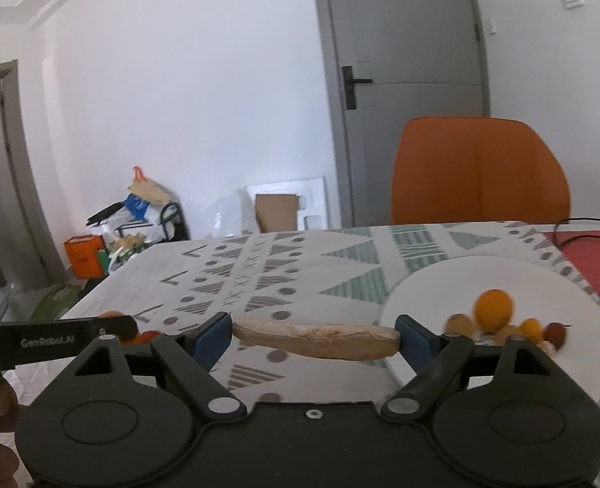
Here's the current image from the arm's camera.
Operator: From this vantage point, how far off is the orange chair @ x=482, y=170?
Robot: 632 millimetres
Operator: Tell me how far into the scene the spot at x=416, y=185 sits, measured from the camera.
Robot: 614 millimetres
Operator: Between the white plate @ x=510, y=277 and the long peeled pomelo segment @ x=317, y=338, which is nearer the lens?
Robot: the long peeled pomelo segment
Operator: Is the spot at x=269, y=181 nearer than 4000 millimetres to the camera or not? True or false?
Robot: true
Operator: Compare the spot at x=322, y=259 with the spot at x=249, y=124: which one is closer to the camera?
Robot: the spot at x=322, y=259
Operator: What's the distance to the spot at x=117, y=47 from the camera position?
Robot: 1465 millimetres
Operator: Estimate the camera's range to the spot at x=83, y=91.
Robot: 1622 millimetres
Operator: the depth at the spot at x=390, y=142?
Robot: 1502 millimetres
